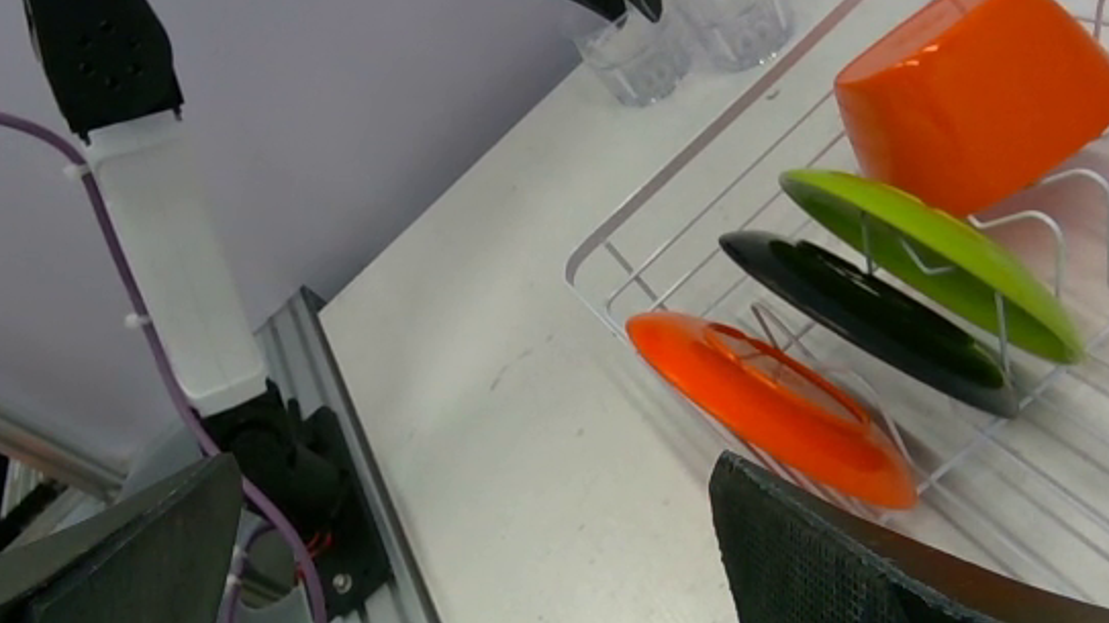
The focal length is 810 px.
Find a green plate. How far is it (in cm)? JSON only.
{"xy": [973, 266], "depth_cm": 29.6}
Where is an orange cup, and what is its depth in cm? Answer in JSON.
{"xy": [989, 86], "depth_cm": 34.6}
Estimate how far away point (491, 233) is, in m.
0.722
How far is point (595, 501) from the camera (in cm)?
49.8
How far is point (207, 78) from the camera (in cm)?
71.5
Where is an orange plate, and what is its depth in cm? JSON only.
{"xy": [744, 382], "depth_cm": 33.0}
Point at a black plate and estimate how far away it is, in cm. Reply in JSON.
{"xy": [877, 317], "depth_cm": 31.8}
